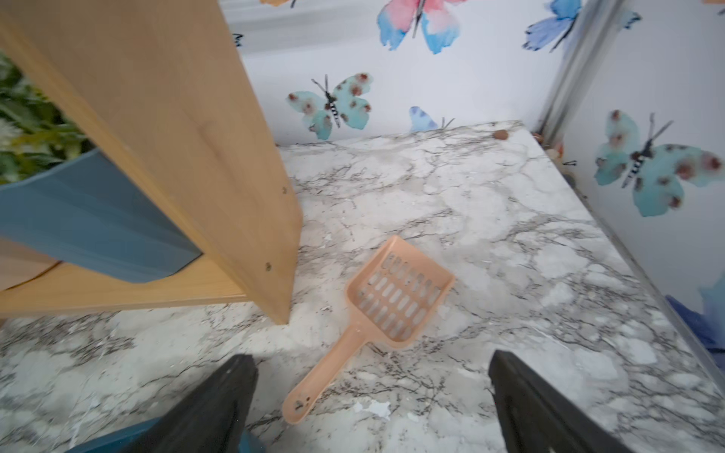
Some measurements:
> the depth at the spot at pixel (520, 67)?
404 millimeters
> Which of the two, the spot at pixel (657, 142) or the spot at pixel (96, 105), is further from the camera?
the spot at pixel (657, 142)
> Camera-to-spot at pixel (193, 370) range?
259 millimeters
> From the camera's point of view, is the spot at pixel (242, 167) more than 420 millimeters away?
no
